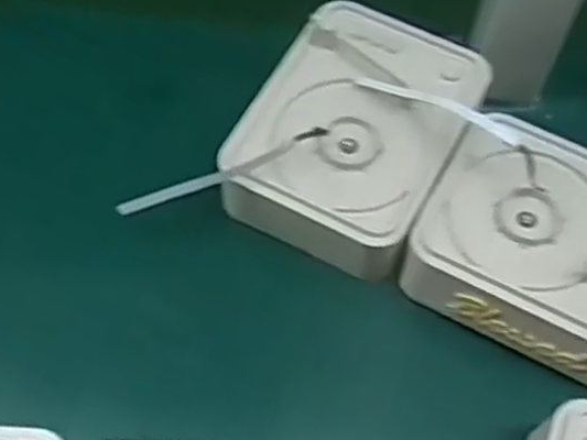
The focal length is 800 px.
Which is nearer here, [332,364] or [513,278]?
[513,278]

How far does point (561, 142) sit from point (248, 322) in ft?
0.59

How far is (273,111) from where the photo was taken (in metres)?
0.40

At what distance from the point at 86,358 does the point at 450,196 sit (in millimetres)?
200

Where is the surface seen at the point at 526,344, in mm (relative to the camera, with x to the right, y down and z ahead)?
(108, 58, 364)

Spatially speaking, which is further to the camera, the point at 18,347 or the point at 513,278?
the point at 18,347

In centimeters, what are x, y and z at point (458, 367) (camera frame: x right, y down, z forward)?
(8.1, 7.3, 38.4)

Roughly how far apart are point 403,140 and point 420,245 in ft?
0.19

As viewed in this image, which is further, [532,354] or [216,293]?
[216,293]

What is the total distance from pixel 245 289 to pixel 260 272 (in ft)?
0.04

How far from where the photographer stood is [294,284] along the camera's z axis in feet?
1.39

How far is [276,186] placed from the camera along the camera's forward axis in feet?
1.21

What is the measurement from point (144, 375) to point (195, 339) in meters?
0.03

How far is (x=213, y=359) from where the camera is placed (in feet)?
1.36

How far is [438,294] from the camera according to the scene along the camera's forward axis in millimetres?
374

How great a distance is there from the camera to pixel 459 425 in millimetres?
373

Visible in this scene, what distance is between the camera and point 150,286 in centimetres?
42.4

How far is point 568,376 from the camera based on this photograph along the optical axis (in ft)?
1.19

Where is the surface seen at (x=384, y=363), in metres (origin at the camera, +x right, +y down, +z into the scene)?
(0.046, 0.073, 0.398)

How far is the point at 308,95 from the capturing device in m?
0.40

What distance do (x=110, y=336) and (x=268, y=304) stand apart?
0.08 m
